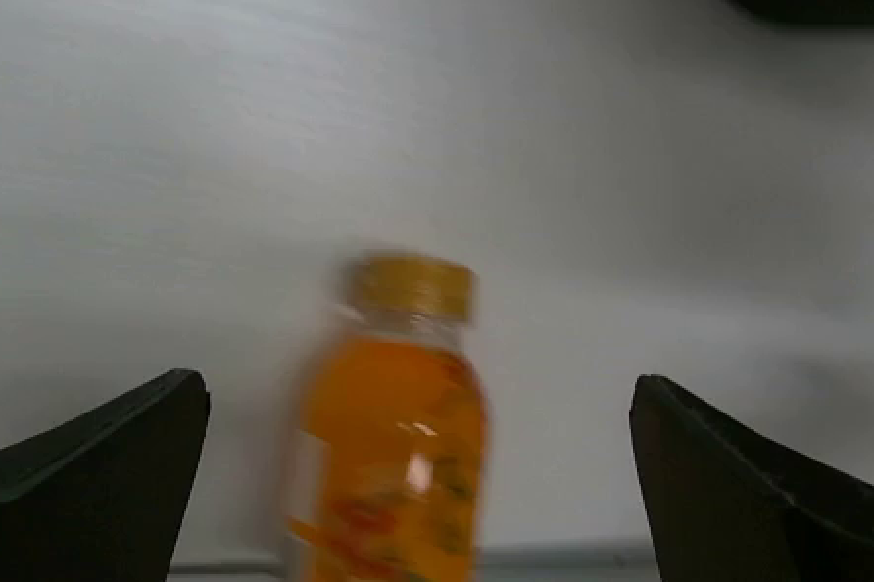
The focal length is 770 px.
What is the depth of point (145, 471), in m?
0.121
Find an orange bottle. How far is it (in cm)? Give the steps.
Position in the image: (394, 453)
Opposite edges: (289, 434), (484, 457)
Apparent size = √((484 - 289)² + (457 - 434)²) = 196 px
Physical size ≈ 6.3 cm
Depth = focal length × physical size / apparent size = 770 × 6.3 / 196 = 24.8 cm
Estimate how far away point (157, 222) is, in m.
0.248
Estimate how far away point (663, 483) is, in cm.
12.8
